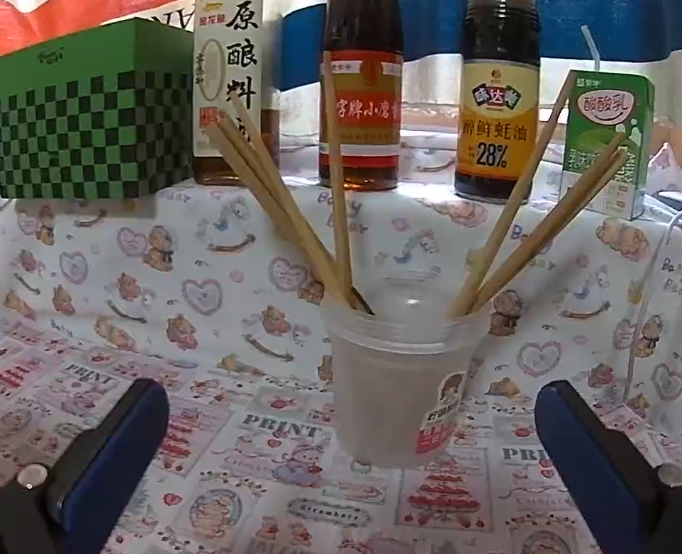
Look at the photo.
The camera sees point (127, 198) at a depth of 29 cm.
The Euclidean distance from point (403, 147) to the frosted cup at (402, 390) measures 24 cm.
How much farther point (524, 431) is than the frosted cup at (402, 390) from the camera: 5 cm.
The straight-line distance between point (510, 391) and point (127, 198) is 32 cm.
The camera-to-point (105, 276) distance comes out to 33 cm.
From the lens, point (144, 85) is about 26 cm away.
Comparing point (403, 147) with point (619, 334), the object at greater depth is point (403, 147).
